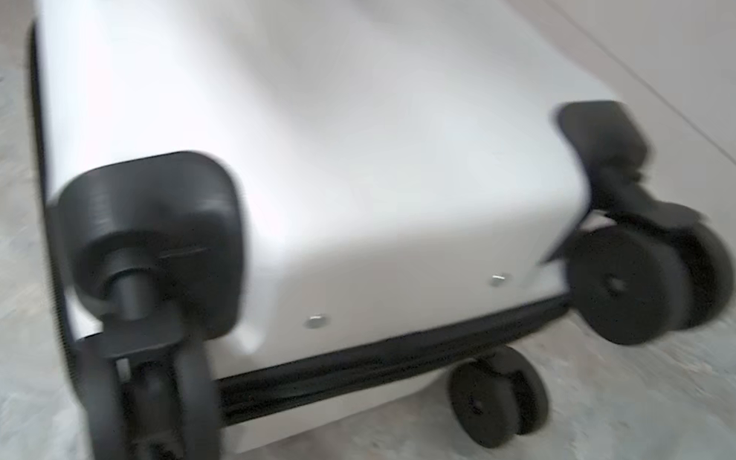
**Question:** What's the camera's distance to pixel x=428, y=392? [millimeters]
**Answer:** Relative to the camera, pixel x=428, y=392 sits at a depth of 415 millimeters.

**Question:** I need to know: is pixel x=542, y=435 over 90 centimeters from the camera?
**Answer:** No

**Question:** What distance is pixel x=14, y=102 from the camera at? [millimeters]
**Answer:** Pixel x=14, y=102 lies at roughly 431 millimeters from the camera.

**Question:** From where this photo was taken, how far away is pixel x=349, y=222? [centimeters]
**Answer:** From the lens, pixel x=349, y=222 is about 19.3 centimeters away.

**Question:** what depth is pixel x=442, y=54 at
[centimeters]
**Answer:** Along the camera's viewing axis, pixel x=442, y=54 is 27.2 centimeters out.

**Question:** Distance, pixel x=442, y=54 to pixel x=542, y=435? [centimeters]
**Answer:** distance from pixel x=442, y=54 to pixel x=542, y=435 is roughly 29.3 centimeters

